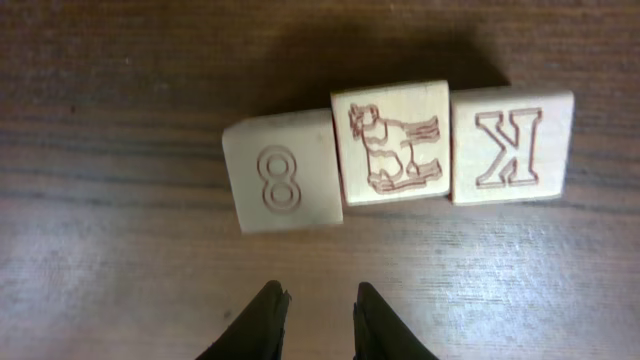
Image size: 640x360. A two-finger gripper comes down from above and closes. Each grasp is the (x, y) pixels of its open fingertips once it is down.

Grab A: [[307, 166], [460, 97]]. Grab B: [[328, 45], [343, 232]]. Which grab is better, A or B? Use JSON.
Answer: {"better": "B", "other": "too_narrow"}

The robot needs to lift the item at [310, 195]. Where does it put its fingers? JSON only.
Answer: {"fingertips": [[372, 46], [388, 208]]}

